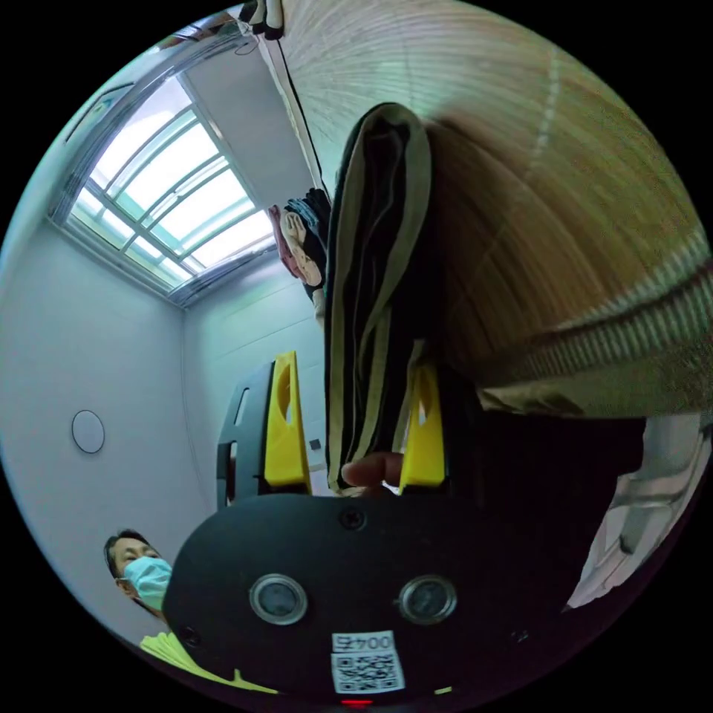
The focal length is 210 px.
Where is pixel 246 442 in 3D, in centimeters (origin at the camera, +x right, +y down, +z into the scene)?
(-4.3, 3.1, 7.0)

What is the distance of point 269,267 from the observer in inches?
102.68

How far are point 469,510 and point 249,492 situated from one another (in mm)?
68

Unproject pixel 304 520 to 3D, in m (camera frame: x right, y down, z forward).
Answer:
(-0.014, 0.041, 0.043)

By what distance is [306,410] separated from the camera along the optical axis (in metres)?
2.14

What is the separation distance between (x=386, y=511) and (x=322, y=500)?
0.057 feet

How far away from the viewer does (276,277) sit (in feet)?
8.43

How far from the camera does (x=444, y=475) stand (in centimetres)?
6.1

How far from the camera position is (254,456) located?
66mm

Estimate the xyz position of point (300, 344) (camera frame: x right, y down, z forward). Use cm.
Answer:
(-67.5, -20.8, 233.9)

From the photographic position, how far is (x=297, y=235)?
77.6 centimetres

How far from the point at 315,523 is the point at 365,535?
13mm

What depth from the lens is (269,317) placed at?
2461 mm

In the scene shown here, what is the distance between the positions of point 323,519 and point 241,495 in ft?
0.10

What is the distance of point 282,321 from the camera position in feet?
7.97

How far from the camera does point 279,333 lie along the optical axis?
94.64 inches
